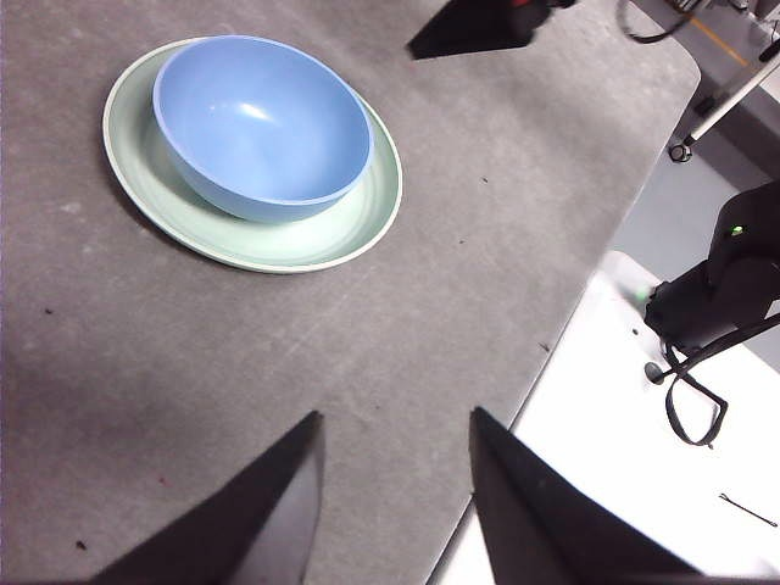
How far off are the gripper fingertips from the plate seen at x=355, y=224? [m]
0.297 meters
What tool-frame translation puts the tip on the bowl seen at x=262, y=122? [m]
0.102 meters left, then 0.046 meters up, then 0.323 meters forward
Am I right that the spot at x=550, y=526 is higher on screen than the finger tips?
no
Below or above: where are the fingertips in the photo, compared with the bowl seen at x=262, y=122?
below
